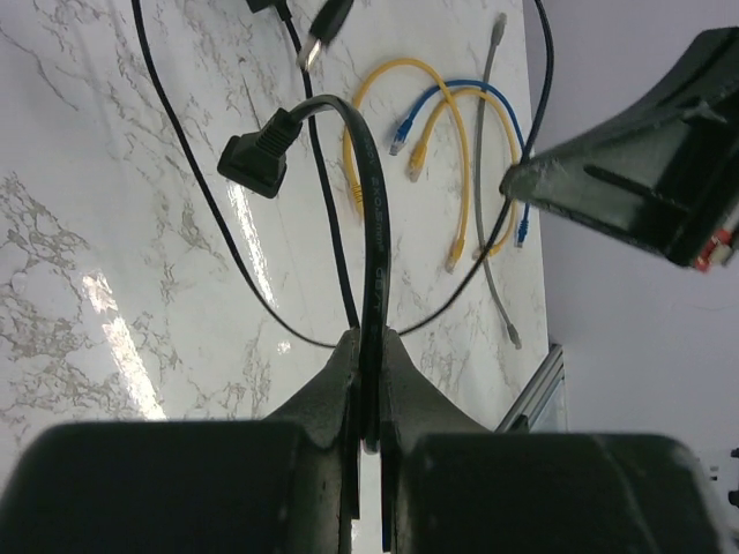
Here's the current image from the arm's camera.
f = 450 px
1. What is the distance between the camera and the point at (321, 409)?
82 mm
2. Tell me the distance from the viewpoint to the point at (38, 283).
227 mm
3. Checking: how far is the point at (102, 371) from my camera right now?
252 mm
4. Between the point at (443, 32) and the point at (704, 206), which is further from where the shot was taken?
the point at (443, 32)
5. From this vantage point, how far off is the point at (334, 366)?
107 mm
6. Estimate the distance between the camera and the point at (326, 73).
364 mm
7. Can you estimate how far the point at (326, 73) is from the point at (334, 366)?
319 mm
